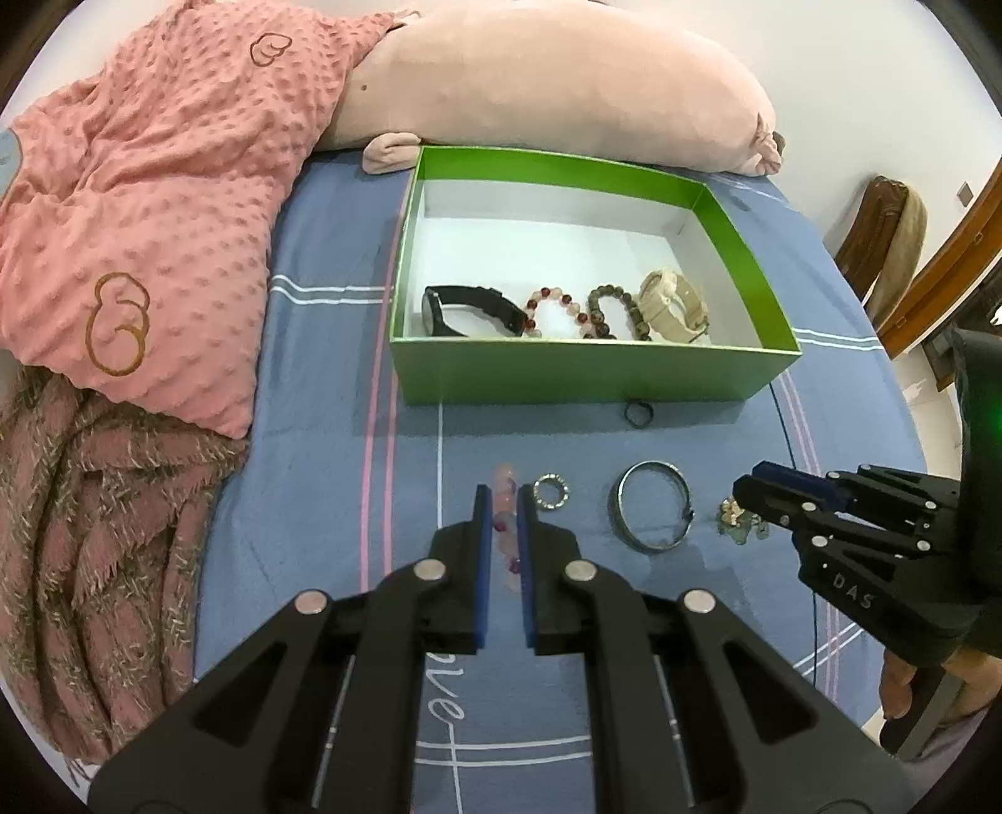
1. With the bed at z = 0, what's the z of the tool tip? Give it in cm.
About 9.7 cm
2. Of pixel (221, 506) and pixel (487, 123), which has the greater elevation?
Pixel (487, 123)
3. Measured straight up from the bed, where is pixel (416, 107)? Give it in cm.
About 6.6 cm
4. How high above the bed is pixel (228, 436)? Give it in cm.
About 1.6 cm
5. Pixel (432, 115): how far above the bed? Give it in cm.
About 5.7 cm
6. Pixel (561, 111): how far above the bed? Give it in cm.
About 7.5 cm
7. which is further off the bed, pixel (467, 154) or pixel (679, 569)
Pixel (467, 154)
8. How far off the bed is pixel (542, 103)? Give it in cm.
About 8.1 cm
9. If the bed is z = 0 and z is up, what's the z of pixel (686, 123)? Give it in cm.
About 9.4 cm
